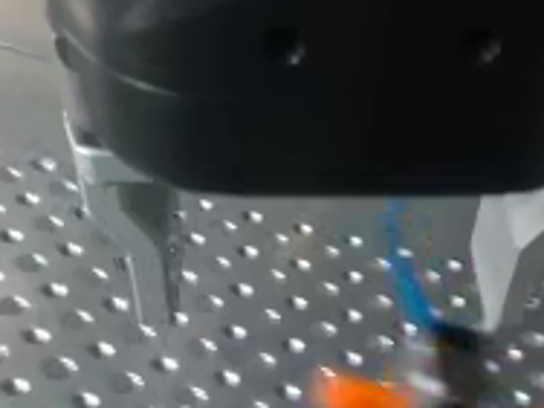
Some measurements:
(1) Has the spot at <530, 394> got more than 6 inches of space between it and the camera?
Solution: Yes
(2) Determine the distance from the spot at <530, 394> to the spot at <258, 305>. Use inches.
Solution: 3.9 inches
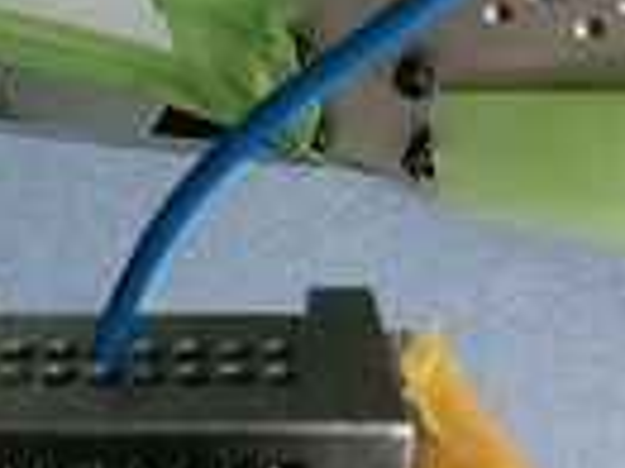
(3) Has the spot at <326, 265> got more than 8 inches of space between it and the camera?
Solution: Yes
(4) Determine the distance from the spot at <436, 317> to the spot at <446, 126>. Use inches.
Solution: 3.5 inches
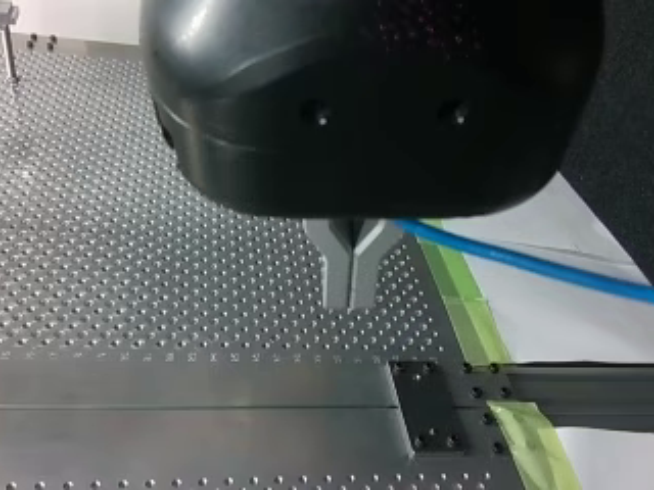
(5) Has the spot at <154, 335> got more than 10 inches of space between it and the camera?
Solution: Yes
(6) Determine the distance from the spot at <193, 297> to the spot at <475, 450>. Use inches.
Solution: 12.1 inches
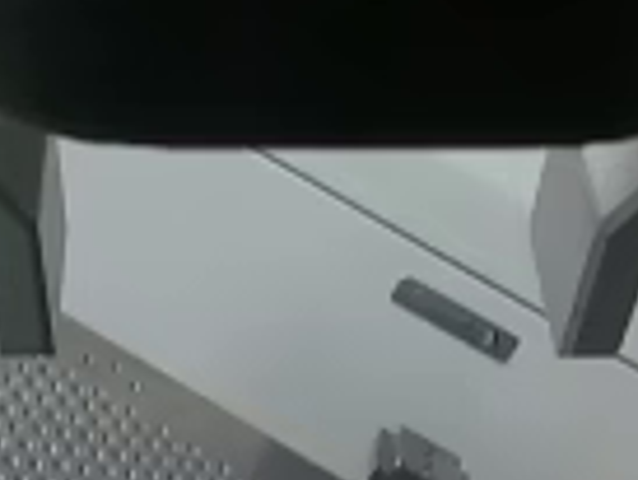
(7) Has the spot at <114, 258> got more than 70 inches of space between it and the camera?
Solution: No
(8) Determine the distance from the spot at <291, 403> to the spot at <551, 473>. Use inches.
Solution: 9.4 inches
